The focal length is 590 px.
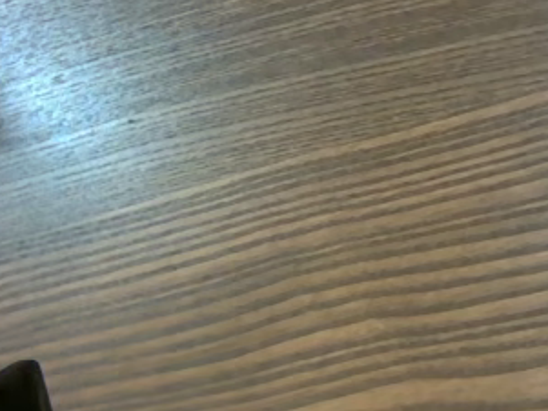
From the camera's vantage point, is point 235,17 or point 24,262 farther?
point 24,262

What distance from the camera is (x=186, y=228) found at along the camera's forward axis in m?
0.251

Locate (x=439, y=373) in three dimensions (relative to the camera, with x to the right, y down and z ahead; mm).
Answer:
(68, 69, 240)

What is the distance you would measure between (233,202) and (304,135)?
0.041 m

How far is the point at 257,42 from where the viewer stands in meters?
0.222

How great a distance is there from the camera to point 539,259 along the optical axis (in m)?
0.217

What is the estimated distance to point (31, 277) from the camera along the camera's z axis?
0.907 feet

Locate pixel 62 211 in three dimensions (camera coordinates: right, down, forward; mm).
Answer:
(-89, 2, 263)

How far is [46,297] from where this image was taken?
27.7 centimetres

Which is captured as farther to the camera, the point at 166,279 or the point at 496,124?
the point at 166,279

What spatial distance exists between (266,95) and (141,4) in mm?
60

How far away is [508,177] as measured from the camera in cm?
21.1

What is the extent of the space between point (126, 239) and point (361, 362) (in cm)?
11.1

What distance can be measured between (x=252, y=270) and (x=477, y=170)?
100mm

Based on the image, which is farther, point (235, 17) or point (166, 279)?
point (166, 279)

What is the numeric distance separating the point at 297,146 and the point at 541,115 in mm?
92

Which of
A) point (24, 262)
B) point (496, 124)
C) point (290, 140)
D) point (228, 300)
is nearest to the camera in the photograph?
point (496, 124)

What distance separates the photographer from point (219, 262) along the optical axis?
0.251 meters

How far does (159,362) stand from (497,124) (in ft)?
0.579

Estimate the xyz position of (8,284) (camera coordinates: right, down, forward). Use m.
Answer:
(-0.117, 0.035, 0.281)

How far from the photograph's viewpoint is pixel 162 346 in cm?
26.9

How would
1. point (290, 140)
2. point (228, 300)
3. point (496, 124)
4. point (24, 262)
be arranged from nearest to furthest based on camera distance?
point (496, 124) → point (290, 140) → point (228, 300) → point (24, 262)

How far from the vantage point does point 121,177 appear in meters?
0.252
